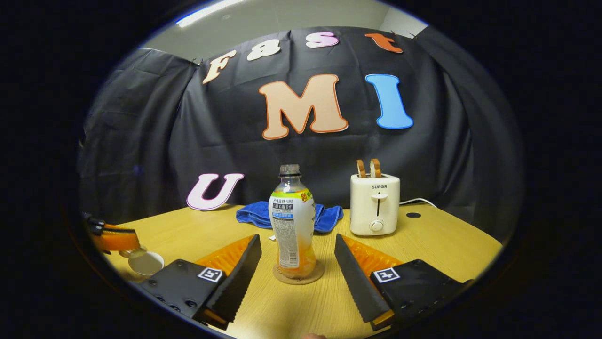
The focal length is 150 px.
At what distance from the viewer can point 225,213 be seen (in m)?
0.557

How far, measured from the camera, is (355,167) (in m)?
0.600

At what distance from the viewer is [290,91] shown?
59.0 cm

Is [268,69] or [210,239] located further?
[268,69]

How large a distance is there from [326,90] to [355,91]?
0.441ft

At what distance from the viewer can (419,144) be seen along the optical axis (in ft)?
1.739

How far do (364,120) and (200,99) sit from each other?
102.2 cm

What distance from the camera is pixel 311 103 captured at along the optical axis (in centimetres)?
58.3

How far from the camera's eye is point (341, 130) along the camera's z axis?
582mm

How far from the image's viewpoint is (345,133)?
0.583 m

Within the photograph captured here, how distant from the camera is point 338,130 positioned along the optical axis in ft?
1.914

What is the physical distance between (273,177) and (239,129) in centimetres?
33.2

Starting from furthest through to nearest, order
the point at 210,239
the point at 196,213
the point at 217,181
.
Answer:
1. the point at 217,181
2. the point at 196,213
3. the point at 210,239

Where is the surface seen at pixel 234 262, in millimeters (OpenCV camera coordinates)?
(-51, 76, 87)

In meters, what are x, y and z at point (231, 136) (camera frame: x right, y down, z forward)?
(-0.363, -0.216, 0.696)

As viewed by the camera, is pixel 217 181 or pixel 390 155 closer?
pixel 390 155

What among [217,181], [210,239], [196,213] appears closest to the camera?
[210,239]

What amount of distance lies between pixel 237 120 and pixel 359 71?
26.60 inches

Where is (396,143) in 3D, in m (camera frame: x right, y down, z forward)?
(0.412, -0.145, 0.552)

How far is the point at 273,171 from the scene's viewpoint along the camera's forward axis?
26.73 inches

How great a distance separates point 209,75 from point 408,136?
1188 millimetres

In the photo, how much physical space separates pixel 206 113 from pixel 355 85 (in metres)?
0.852

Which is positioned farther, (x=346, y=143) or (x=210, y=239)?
(x=346, y=143)
